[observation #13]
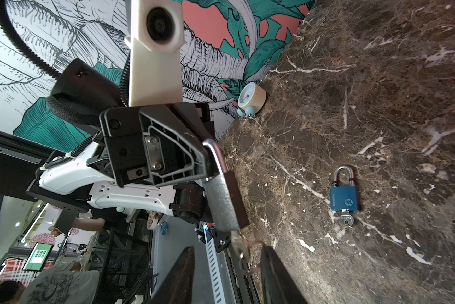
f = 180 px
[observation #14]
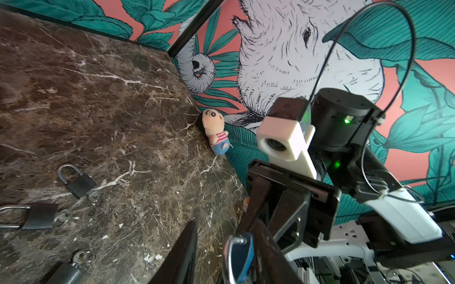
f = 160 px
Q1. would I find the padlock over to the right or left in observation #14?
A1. left

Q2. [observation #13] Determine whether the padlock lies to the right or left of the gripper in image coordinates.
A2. right

